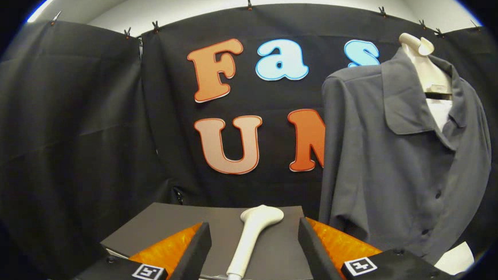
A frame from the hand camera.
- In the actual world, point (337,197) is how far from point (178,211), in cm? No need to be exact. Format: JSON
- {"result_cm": 51}
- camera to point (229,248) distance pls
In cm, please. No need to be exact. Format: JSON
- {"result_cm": 36}
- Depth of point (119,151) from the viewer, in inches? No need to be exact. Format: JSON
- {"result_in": 28}
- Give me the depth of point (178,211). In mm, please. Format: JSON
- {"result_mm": 538}
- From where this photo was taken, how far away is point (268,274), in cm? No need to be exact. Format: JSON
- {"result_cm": 26}
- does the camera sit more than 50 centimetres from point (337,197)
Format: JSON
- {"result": false}
